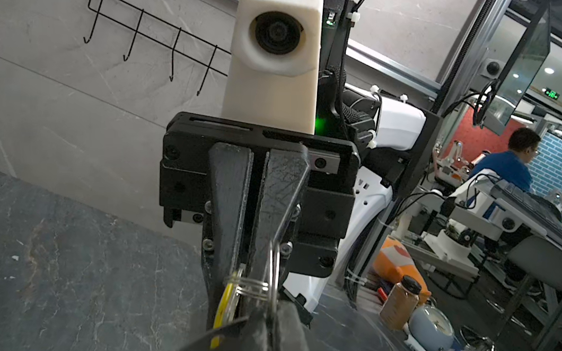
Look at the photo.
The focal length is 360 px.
Comparing the surface at (164, 108) with the surface at (297, 162), the nearer to the camera is the surface at (297, 162).
The distance from the camera to the surface at (550, 215) comes out to 25 in.
Depth comparison of the surface at (275, 127) and the surface at (142, 60): the farther is the surface at (142, 60).
The surface at (422, 104) has a depth from the camera of 30 in.
The surface at (142, 60) and the surface at (164, 108) sit about 4 in from each other.
Measured from the camera, the surface at (455, 39) is 28 in away.
